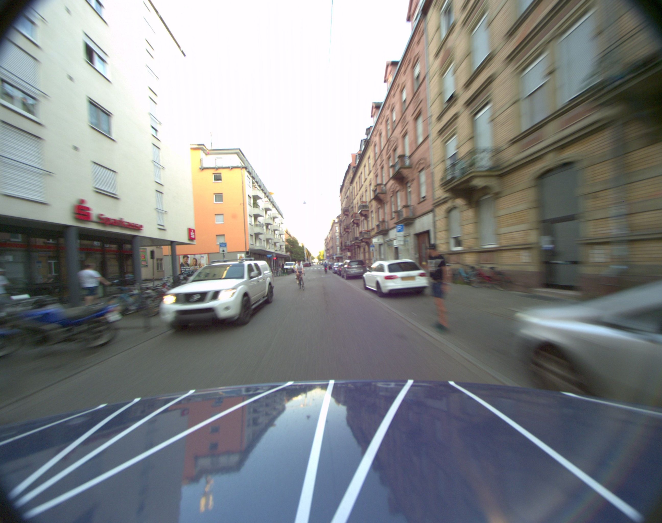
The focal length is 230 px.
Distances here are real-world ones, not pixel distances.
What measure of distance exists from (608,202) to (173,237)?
19.5m

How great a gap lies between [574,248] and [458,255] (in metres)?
4.26

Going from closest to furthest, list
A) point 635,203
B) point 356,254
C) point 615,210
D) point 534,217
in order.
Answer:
1. point 635,203
2. point 615,210
3. point 534,217
4. point 356,254

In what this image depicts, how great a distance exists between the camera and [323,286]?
1523 centimetres

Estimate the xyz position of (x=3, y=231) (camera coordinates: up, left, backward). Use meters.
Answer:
(1.16, 11.64, -8.24)

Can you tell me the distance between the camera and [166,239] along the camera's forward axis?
1449cm

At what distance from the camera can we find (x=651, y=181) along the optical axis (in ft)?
15.6

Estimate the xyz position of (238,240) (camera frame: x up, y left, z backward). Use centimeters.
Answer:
(307, 1250, -3092)

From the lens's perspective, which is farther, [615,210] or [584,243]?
[584,243]

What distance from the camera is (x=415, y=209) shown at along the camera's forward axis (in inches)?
629

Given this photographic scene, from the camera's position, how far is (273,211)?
49927 mm

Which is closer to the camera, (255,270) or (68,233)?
(255,270)

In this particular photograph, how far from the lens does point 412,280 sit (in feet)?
27.1

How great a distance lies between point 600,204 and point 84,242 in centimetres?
1927

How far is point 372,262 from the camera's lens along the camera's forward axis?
29.6 meters

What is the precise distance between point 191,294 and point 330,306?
4.57m

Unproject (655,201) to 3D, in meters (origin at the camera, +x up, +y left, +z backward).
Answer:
(1.27, -6.59, -4.74)

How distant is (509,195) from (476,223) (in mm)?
1901

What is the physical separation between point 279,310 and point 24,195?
906 cm

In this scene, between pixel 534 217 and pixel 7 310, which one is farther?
pixel 534 217

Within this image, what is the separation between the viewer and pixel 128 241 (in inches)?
536

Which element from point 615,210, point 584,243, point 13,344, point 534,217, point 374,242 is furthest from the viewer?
point 374,242

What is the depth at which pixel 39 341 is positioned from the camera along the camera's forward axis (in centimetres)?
439
